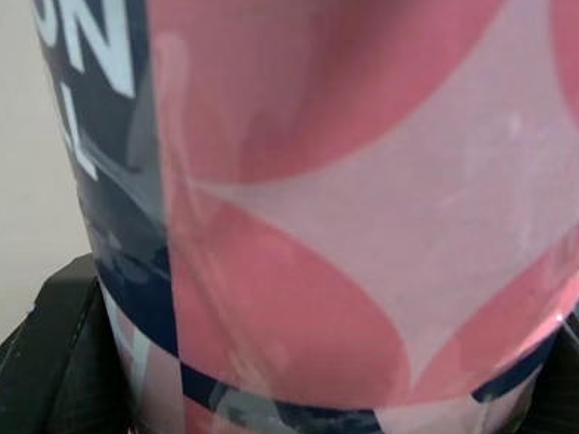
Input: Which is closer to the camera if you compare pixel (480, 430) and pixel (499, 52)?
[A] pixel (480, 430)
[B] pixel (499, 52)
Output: [B] pixel (499, 52)
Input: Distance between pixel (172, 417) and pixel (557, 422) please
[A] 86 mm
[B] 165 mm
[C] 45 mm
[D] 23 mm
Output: [C] 45 mm
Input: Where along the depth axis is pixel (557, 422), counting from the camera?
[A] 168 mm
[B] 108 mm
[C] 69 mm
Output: [C] 69 mm
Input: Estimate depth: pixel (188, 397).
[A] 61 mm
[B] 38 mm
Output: [A] 61 mm
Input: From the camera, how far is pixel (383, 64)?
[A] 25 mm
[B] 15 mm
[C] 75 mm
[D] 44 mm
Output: [D] 44 mm
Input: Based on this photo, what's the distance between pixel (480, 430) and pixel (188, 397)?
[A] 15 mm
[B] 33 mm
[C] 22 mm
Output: [B] 33 mm
